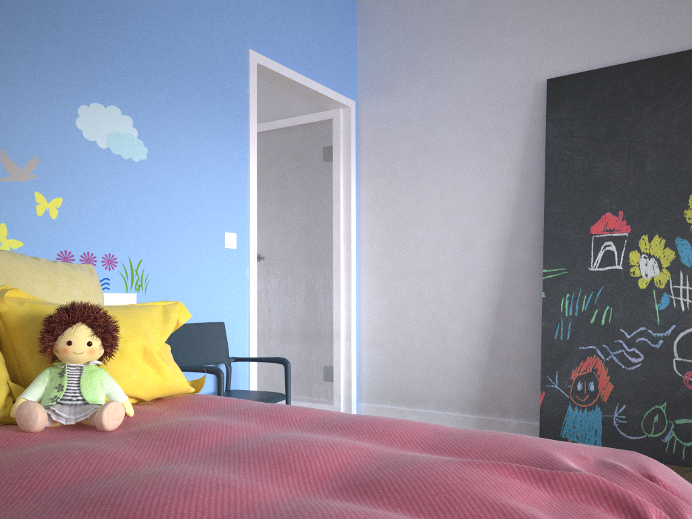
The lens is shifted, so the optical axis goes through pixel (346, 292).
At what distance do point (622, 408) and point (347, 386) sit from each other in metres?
1.72

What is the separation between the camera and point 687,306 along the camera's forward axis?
112 inches

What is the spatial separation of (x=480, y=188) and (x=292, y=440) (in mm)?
2661

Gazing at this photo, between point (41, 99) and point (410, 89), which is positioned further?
point (410, 89)

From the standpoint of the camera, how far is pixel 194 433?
1.36 m

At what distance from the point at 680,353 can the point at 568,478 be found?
2174 millimetres

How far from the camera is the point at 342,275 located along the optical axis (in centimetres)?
404

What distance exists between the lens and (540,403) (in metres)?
3.18

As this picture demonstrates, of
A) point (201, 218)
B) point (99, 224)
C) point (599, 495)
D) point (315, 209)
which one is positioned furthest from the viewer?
point (315, 209)

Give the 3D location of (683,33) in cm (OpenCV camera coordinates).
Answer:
(169, -130, 300)

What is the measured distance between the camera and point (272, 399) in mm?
2742

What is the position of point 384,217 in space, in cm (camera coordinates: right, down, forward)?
(26, -49, 397)

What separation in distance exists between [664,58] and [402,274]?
185 cm

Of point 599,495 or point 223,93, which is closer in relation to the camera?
point 599,495

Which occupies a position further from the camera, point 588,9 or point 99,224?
point 588,9

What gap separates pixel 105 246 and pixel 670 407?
267cm

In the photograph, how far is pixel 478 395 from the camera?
359 cm

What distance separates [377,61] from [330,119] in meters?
0.49

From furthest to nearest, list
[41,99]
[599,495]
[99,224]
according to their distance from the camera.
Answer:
1. [99,224]
2. [41,99]
3. [599,495]

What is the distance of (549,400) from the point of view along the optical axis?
10.3 ft

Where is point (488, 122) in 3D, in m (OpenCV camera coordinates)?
(0.85, -1.01, 3.57)

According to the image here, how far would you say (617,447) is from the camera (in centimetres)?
295

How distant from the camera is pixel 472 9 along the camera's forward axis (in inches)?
143
